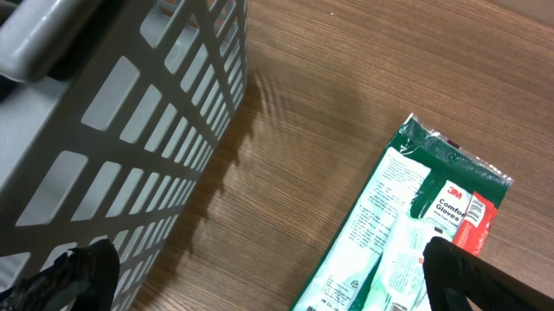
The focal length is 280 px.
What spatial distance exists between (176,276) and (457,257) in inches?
11.98

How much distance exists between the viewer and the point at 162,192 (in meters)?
0.224

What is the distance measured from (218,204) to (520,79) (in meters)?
0.403

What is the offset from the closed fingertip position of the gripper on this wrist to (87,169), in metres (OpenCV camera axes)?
(-0.080, -0.028, 0.023)

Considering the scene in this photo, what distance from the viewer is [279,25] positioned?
0.367 metres

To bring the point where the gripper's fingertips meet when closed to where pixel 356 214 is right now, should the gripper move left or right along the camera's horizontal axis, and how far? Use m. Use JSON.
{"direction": "right", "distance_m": 0.086}

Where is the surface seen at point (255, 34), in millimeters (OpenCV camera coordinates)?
(-29, -158, 365)

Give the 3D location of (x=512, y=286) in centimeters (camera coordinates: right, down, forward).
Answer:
(5.4, 3.0, 6.4)

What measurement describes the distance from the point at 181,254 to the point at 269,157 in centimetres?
14.9

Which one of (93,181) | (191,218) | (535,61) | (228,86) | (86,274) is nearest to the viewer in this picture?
(86,274)

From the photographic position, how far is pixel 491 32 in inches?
14.22

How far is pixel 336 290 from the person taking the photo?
0.949 ft

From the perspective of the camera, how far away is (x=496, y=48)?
0.357 m

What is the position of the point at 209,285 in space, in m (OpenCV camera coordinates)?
(-0.075, 0.143, 0.309)

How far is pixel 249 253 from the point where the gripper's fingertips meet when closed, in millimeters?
234

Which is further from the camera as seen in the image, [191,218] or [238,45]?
[191,218]

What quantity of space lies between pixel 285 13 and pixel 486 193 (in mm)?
329

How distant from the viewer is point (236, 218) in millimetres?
322

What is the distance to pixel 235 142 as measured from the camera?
338 millimetres

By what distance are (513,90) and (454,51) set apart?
0.086m

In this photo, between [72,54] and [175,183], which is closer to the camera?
[72,54]

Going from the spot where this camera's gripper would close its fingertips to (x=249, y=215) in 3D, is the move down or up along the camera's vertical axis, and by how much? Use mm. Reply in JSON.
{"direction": "down", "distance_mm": 34}

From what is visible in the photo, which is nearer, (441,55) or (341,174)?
(341,174)

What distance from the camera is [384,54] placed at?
14.06 inches

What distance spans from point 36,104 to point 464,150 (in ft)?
1.251

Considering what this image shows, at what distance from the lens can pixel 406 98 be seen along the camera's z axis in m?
0.346

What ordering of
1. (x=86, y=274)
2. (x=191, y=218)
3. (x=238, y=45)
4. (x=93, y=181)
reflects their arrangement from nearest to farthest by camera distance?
(x=86, y=274) → (x=93, y=181) → (x=238, y=45) → (x=191, y=218)
